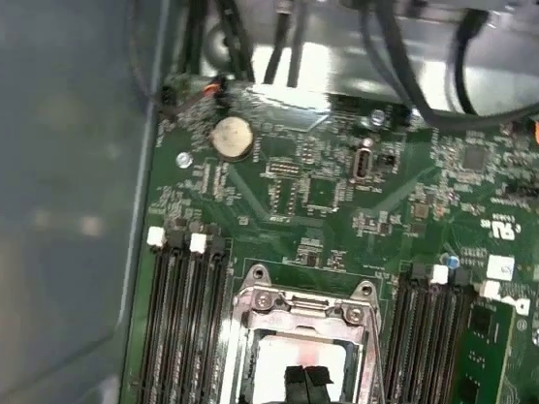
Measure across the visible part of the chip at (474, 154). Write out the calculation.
Real size ≈ 1.2 cm
Edge pixels: (472, 169), (477, 145)
Size in the image = √((477 − 472)² + (169 − 145)²) = 25 px
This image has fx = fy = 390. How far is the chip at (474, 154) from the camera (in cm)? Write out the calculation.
Depth = focal length × real size / size in the image = 390 × 1.2 / 25 = 18.7 cm
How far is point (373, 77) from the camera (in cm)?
20.8
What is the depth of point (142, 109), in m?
0.183
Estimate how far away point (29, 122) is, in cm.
10.9
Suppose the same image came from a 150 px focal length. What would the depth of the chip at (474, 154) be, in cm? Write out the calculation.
Depth = focal length × real size / size in the image = 150 × 1.2 / 25 = 7.2 cm
